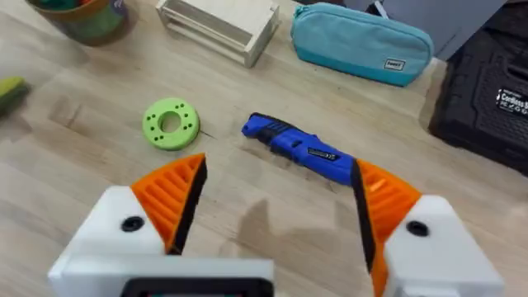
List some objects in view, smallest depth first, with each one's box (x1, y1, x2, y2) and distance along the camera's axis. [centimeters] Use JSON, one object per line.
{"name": "black plastic tool case", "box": [429, 4, 528, 176], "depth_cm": 46.7}
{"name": "green plastic ring", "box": [142, 98, 200, 150], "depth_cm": 48.9}
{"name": "teal pencil case", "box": [290, 2, 433, 86], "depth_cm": 49.5}
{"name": "wooden box", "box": [157, 0, 279, 68], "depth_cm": 51.1}

